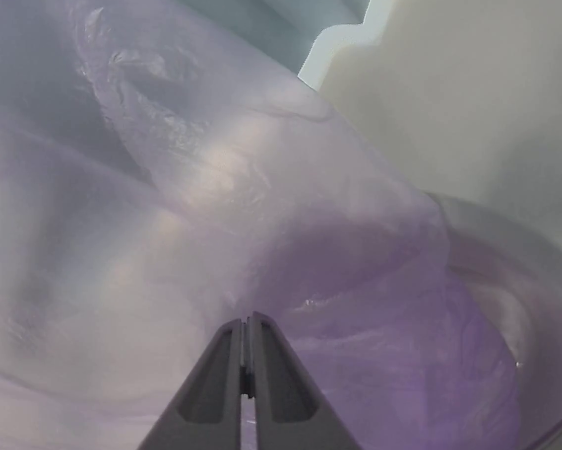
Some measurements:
Operator: Determine whether the point at (425, 89) or the point at (481, 212) is closer to the camera.
Robot: the point at (481, 212)
Operator: Guess how far the point at (433, 7) is from the lens. Report lengths in centimetres.
Robot: 29.8cm
Operator: Given the point at (479, 80) and the point at (281, 16), return the one closer to the camera.
Robot: the point at (479, 80)
